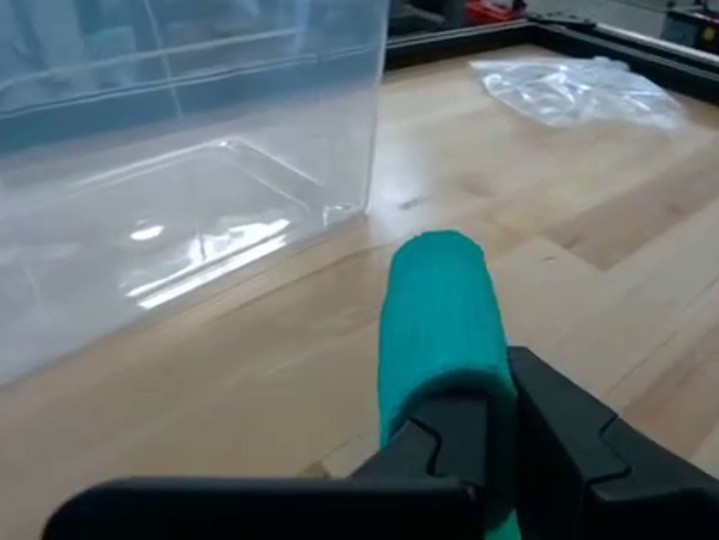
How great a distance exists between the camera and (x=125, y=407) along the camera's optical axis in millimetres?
223

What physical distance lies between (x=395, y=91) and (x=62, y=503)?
0.406 m

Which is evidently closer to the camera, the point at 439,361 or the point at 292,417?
the point at 439,361

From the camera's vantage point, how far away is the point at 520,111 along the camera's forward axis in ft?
1.505

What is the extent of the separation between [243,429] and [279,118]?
0.453ft

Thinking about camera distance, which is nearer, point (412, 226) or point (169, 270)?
point (169, 270)

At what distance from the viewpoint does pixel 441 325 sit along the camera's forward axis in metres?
0.093

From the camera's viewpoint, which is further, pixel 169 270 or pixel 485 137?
pixel 485 137

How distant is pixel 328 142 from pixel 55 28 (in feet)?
0.431

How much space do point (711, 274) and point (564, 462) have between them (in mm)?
279

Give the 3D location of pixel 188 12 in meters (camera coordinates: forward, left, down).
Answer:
(0.207, 0.060, -0.091)

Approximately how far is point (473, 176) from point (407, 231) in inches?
3.29

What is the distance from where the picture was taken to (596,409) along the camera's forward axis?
74mm

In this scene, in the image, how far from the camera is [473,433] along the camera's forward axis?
0.069m

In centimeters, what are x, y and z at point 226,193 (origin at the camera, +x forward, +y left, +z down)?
(26.3, 5.9, -3.5)

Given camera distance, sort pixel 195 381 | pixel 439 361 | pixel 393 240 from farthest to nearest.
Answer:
1. pixel 393 240
2. pixel 195 381
3. pixel 439 361

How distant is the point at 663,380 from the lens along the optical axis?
22.3 centimetres

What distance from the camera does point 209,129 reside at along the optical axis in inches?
9.48

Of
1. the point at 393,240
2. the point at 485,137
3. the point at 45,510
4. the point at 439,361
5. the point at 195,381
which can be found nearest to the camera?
the point at 439,361

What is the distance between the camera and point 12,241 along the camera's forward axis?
214mm

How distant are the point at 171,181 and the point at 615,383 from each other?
0.205 m

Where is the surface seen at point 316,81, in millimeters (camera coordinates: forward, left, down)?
(265, 19, -88)

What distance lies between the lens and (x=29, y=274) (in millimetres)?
225
